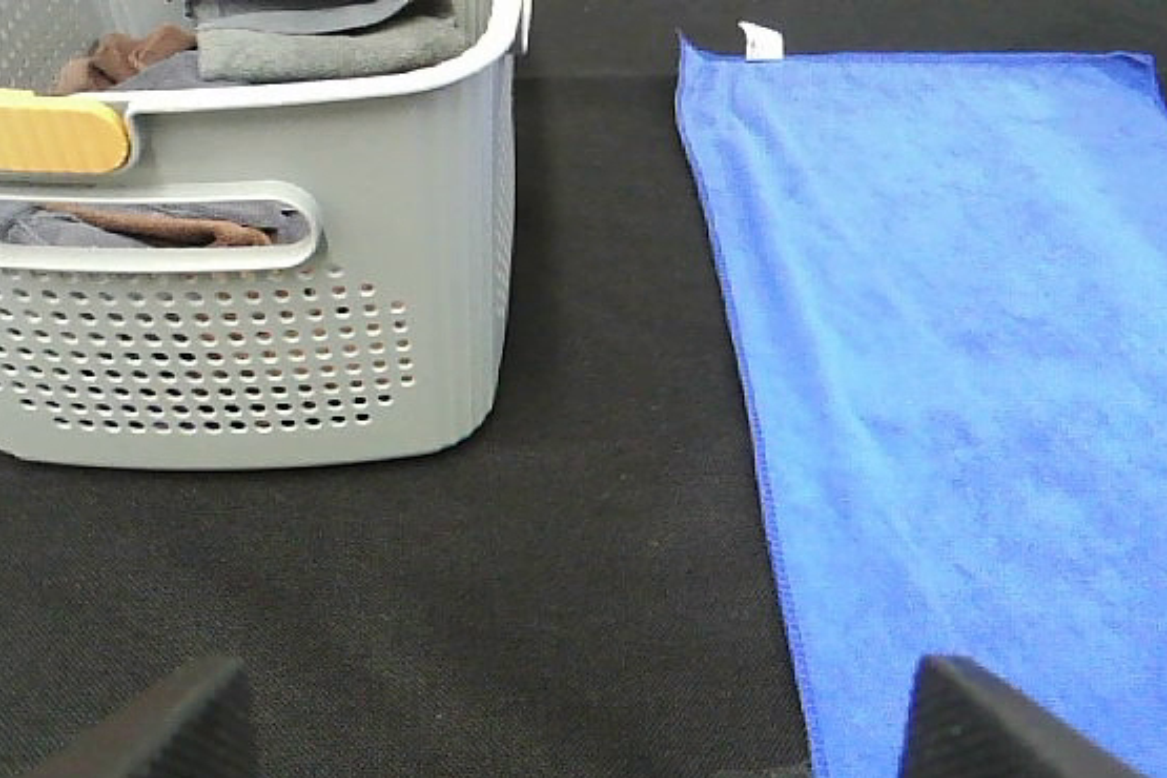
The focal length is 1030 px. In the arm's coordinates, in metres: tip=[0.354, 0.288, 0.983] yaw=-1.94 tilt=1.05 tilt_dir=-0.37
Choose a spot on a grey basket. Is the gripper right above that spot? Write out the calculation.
Grey basket: at (228, 316)
Going straight down, the gripper lands: below the image
Error right in the image ≈ -0.128 m
Error up in the image ≈ 0.239 m
Image right, in the arm's axes = (cos(yaw), sin(yaw)) = (cos(-1.94), sin(-1.94)) = (-0.361, -0.933)
Image up, in the arm's axes = (-sin(yaw), cos(yaw)) = (0.933, -0.361)
Move = error right · image right + error up · image up = -0.128 · (-0.361, -0.933) + 0.239 · (0.933, -0.361) = (0.269, 0.033) m
Goal = tip + move = (0.354, 0.288) + (0.269, 0.033) = (0.623, 0.321) m
Length of the move = √(0.269² + 0.033²) = 0.271 m
Lined up (within 0.02 m)? 0.271 ≥ 0.02, so no
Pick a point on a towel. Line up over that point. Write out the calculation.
Towel: at (983, 398)
Going straight down, the gripper lands: below the image
Error right in the image ≈ 0.204 m
Error up in the image ≈ 0.296 m
Image right, in the arm's axes = (cos(yaw), sin(yaw)) = (cos(-1.94), sin(-1.94)) = (-0.361, -0.933)
Image up, in the arm's axes = (-sin(yaw), cos(yaw)) = (0.933, -0.361)
Move = error right · image right + error up · image up = 0.204 · (-0.361, -0.933) + 0.296 · (0.933, -0.361) = (0.203, -0.297) m
Goal = tip + move = (0.354, 0.288) + (0.203, -0.297) = (0.557, -0.009) m
Length of the move = √(0.203² + (-0.297)²) = 0.360 m
Already lined up (within 0.02 m)? 0.360 ≥ 0.02, so no
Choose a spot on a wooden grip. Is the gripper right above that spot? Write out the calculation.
Wooden grip: at (17, 131)
Going straight down, the gripper lands: below the image
Error right in the image ≈ -0.165 m
Error up in the image ≈ 0.222 m
Image right, in the arm's axes = (cos(yaw), sin(yaw)) = (cos(-1.94), sin(-1.94)) = (-0.361, -0.933)
Image up, in the arm's axes = (-sin(yaw), cos(yaw)) = (0.933, -0.361)
Move = error right · image right + error up · image up = -0.165 · (-0.361, -0.933) + 0.222 · (0.933, -0.361) = (0.267, 0.074) m
Goal = tip + move = (0.354, 0.288) + (0.267, 0.074) = (0.621, 0.362) m
Length of the move = √(0.267² + 0.074²) = 0.277 m
Lined up (within 0.02 m)? 0.277 ≥ 0.02, so no
